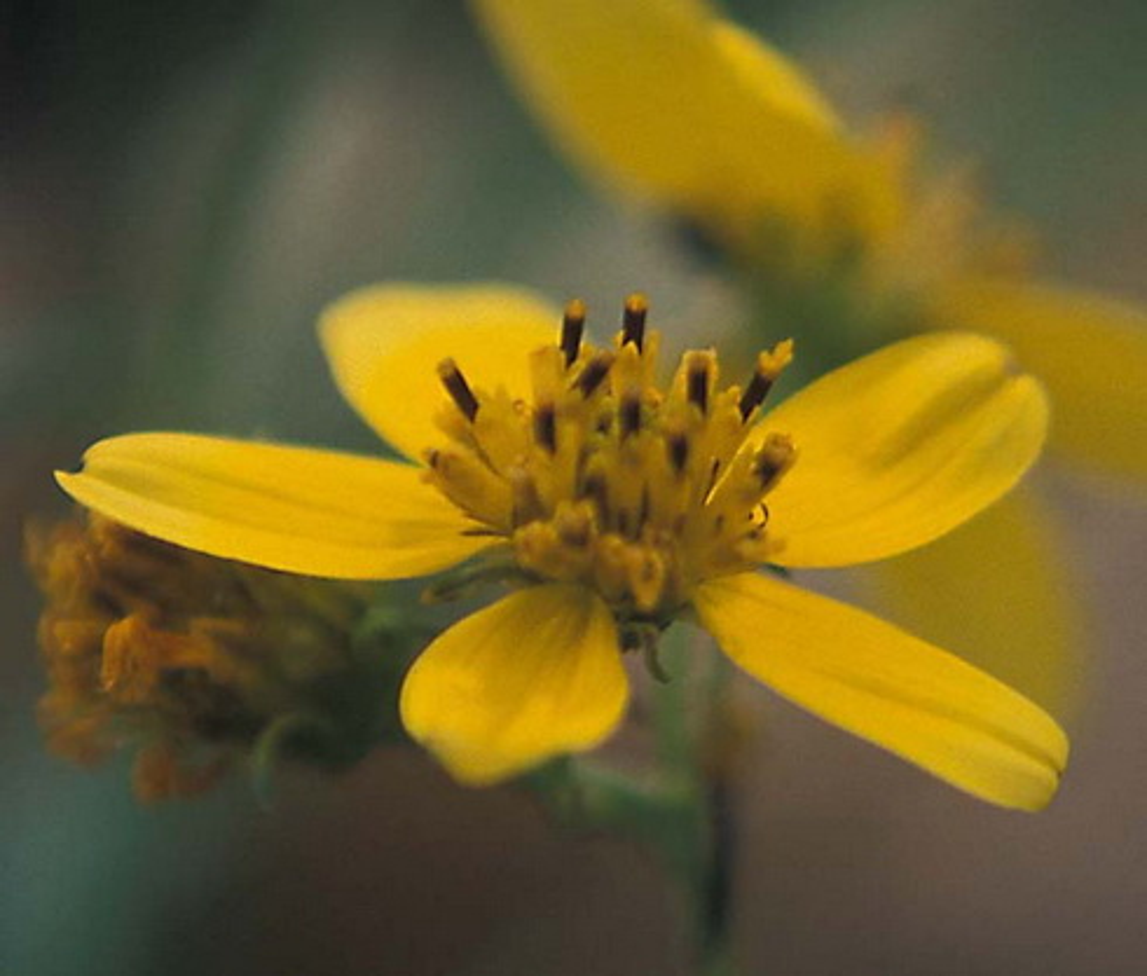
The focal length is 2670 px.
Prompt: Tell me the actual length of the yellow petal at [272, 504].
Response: 1.3cm

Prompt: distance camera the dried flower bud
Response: 8.2cm

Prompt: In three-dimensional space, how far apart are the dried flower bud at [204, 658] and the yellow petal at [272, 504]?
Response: 0.5cm

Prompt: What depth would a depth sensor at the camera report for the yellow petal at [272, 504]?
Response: 8.1cm

